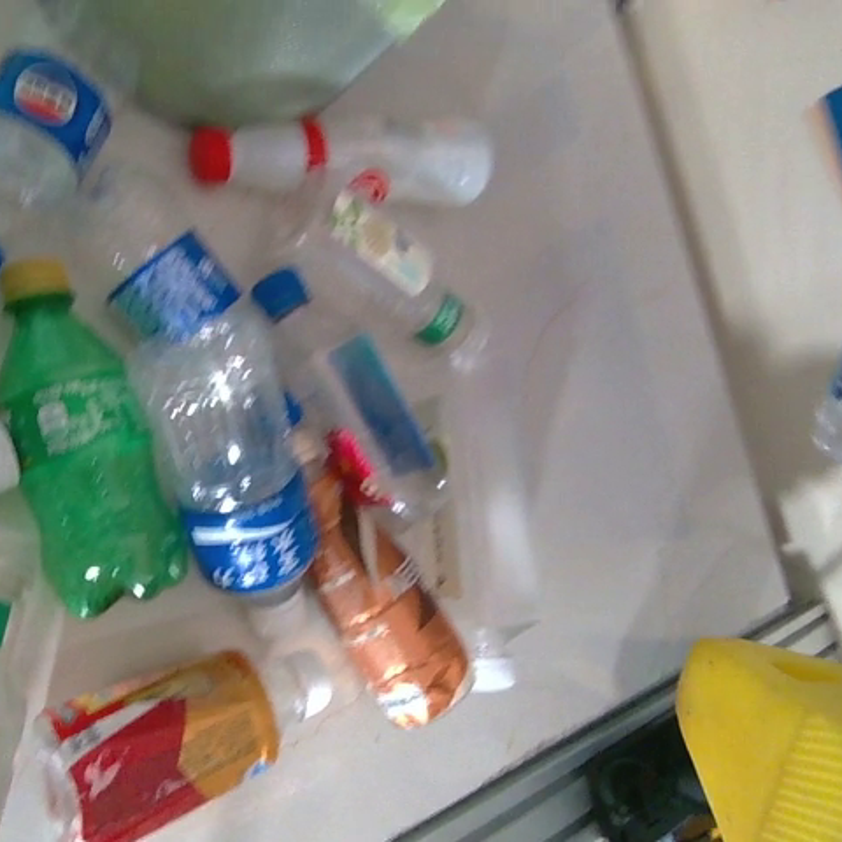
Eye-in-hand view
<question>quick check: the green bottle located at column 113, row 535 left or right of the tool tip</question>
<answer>left</answer>
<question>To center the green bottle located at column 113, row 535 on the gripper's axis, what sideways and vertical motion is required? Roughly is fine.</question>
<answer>left: 9 cm and down: 10 cm</answer>
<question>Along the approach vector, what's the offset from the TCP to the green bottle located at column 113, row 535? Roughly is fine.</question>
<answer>17 cm</answer>
